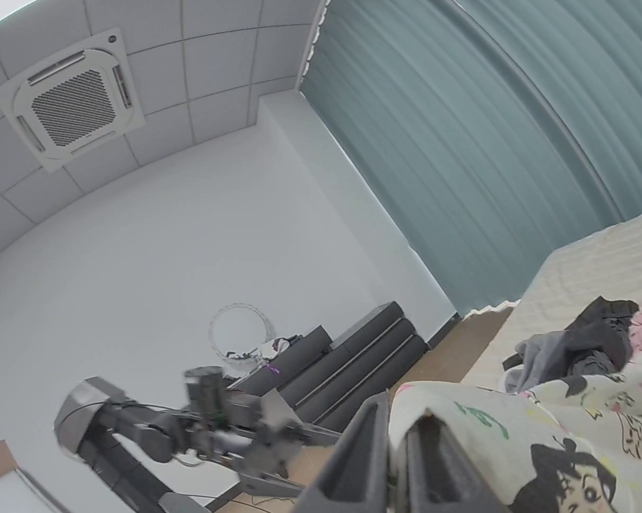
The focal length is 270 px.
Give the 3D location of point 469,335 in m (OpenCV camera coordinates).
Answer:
(1.157, 0.641, 1.916)

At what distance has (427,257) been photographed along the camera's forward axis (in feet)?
7.668

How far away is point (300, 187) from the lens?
8.917ft

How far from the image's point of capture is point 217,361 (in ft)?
7.117

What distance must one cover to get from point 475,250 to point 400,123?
1.122m

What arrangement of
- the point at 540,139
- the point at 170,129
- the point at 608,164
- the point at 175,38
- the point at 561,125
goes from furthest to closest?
the point at 170,129
the point at 175,38
the point at 540,139
the point at 561,125
the point at 608,164

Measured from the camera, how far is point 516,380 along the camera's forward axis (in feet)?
1.554

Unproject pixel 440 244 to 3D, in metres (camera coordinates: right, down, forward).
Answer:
(0.980, -0.104, 2.117)

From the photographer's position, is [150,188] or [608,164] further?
[150,188]

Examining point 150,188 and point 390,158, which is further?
point 150,188

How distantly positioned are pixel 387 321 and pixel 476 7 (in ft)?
7.407

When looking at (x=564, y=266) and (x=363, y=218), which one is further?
(x=363, y=218)

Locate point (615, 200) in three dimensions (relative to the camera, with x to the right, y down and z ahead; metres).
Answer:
(1.412, -0.288, 0.833)

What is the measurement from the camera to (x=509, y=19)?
0.874m

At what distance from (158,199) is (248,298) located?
1.271 meters

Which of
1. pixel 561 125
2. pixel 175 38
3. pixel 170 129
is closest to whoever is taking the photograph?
pixel 561 125

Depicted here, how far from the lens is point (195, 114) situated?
236.2 cm

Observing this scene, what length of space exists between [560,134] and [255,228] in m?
2.427

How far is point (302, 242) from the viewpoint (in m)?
2.620

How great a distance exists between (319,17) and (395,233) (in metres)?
2.081

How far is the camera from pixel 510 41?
0.936 m

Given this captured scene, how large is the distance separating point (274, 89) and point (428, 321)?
2754mm

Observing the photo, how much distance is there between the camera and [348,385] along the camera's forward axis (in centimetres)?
193.5
